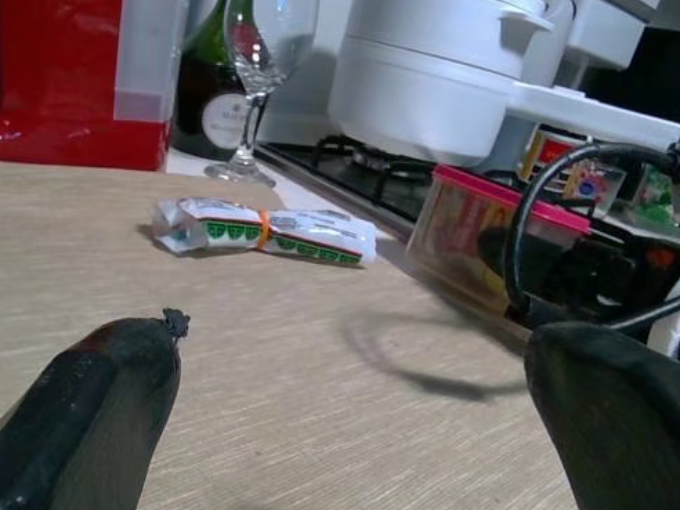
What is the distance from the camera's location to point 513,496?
18.9 centimetres

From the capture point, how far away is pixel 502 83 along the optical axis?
0.569 m

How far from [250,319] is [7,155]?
20.1cm

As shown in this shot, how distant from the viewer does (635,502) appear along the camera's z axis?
0.238ft

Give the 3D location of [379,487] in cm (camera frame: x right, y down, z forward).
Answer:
(1.3, 7.4, 17.6)

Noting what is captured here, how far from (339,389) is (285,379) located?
0.073ft

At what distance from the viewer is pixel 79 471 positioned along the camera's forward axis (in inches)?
2.39

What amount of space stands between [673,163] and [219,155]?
407 mm

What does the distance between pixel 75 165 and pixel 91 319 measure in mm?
180

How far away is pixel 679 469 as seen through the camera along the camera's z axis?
65 millimetres

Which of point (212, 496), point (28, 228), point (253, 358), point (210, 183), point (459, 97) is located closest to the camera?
point (212, 496)

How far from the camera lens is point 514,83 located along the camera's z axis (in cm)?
58.4

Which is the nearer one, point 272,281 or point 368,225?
point 272,281

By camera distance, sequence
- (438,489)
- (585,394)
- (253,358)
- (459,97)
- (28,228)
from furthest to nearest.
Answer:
(459,97)
(28,228)
(253,358)
(438,489)
(585,394)

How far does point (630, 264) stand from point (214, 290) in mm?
202

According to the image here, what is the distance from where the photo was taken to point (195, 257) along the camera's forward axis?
31.2 centimetres

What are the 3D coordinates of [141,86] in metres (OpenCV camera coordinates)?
(-0.134, -0.113, 0.377)

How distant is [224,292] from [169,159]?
0.287 m

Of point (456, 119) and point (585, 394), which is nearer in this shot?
point (585, 394)

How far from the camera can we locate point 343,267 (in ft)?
1.170

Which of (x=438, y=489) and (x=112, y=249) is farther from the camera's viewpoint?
(x=112, y=249)

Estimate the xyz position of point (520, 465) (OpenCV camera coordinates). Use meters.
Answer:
(0.067, 0.078, 0.208)

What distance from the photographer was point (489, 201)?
33.0 cm
